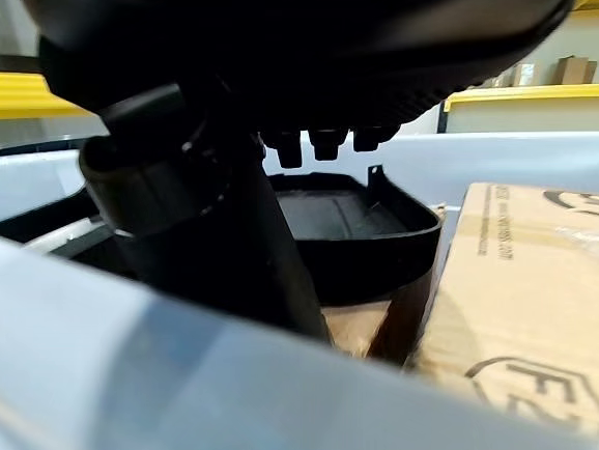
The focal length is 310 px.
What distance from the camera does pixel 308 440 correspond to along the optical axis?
0.193 ft

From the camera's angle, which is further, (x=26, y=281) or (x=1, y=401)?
(x=26, y=281)

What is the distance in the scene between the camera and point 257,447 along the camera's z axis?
5.8cm

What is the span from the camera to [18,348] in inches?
2.87

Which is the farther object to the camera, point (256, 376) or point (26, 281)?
point (26, 281)

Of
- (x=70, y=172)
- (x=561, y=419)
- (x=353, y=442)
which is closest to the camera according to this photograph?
(x=353, y=442)

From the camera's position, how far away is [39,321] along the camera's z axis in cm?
8.0

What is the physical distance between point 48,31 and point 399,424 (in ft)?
0.297

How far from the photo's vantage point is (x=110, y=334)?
70mm

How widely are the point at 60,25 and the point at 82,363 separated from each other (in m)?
0.064

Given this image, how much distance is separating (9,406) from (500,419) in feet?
0.333

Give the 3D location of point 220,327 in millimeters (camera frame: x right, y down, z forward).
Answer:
(-18, 23, 68)

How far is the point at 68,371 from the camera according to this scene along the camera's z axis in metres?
0.066

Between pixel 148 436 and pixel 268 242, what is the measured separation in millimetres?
45

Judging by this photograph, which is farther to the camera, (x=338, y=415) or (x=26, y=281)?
(x=26, y=281)

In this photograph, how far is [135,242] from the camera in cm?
6.2

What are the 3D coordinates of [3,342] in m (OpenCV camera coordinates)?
(-0.073, 0.029, 0.074)

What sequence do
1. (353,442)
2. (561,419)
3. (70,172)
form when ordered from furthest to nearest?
(70,172) > (561,419) > (353,442)

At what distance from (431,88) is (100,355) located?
0.088 metres

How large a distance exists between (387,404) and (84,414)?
6.1cm

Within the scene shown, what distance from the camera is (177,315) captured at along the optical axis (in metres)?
0.068

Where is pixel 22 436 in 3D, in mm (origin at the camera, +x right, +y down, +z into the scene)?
(-55, 42, 58)

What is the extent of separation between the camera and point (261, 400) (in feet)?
0.207
